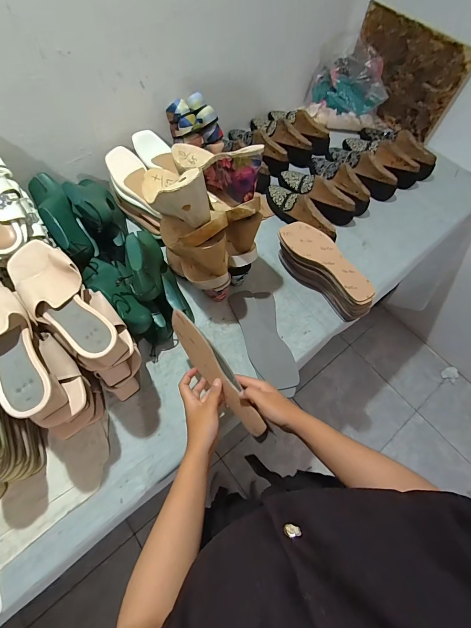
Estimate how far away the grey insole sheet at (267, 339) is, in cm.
67.7
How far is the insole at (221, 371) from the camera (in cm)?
51.2
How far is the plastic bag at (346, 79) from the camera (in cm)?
96.8
